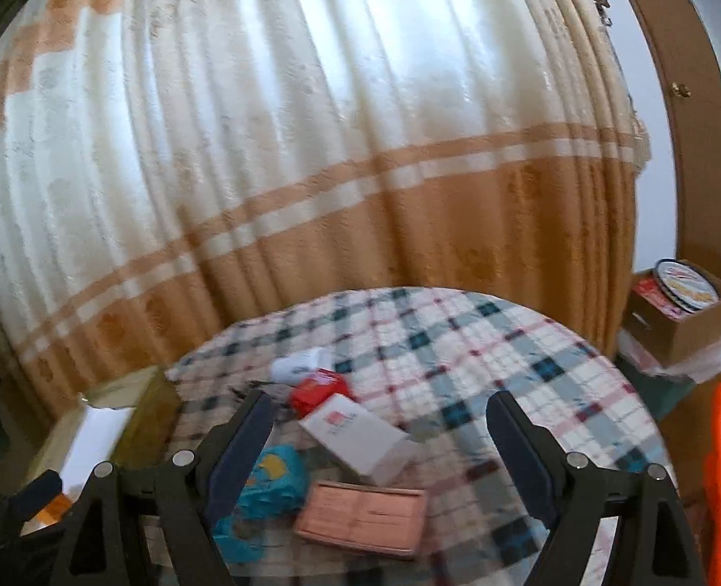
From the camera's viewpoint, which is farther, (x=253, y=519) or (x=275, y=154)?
(x=275, y=154)

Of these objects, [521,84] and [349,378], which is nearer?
[349,378]

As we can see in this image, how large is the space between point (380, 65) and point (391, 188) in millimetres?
213

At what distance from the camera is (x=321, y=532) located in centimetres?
13.7

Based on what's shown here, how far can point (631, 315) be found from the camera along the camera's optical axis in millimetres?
618

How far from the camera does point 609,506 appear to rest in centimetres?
4.6

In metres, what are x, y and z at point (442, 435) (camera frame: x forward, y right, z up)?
(0.194, 0.056, -0.098)

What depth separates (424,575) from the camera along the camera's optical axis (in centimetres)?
10.7

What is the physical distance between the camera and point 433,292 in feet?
1.243

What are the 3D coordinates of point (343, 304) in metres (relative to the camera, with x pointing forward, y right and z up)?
(0.428, -0.023, -0.015)

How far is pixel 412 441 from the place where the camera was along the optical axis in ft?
0.595

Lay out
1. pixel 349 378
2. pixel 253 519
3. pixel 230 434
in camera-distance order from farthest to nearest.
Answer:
pixel 349 378
pixel 253 519
pixel 230 434

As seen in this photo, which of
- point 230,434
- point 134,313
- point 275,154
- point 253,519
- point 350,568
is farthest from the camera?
point 134,313

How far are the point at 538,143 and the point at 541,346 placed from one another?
0.468 meters

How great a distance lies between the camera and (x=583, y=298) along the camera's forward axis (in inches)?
21.53

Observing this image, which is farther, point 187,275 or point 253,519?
point 187,275

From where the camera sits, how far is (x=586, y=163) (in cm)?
44.2

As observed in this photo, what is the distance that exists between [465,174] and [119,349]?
0.825 metres

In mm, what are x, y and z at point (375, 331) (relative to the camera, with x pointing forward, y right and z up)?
(347, 17, -43)

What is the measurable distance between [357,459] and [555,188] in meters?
0.588

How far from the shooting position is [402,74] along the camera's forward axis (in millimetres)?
456

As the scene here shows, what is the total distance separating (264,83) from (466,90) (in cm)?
34.7

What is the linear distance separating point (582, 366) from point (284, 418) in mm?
252
